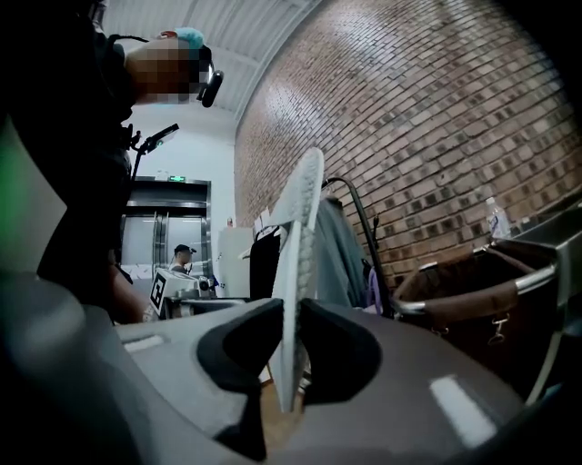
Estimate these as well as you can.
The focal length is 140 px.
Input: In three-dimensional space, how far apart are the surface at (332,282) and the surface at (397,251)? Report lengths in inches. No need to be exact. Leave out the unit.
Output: 18
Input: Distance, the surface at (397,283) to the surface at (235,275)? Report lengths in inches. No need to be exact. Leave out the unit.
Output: 65
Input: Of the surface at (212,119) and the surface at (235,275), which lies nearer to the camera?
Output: surface at (235,275)
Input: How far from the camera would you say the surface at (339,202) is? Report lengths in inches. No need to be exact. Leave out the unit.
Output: 22
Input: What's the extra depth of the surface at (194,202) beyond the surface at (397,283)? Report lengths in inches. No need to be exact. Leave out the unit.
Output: 73
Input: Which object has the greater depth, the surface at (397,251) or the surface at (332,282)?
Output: surface at (397,251)
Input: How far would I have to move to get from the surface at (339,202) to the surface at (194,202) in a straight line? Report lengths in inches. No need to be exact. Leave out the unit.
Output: 113
